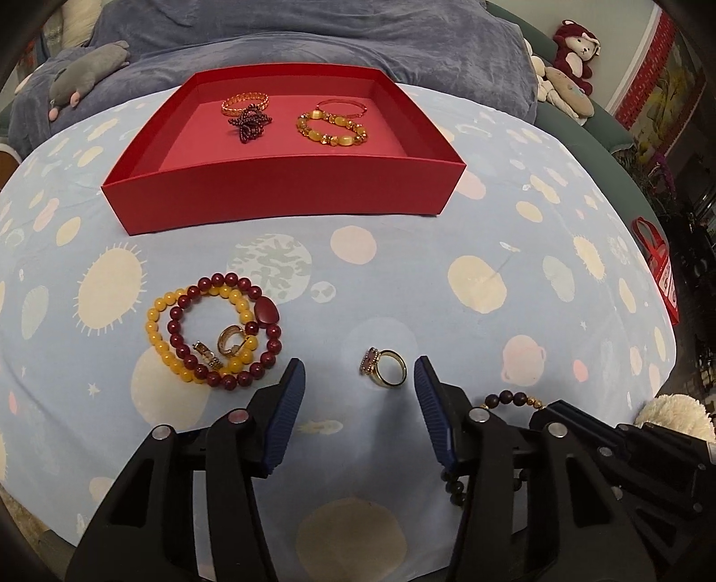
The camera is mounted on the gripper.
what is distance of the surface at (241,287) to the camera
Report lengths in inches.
5.5 in
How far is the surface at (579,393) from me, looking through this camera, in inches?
5.7 in
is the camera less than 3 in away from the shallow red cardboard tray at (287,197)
No
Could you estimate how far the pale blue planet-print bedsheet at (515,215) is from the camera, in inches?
9.1 in
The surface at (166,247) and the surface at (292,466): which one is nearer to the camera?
The surface at (292,466)
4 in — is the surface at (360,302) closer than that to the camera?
No
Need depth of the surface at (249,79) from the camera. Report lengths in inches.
9.7 in
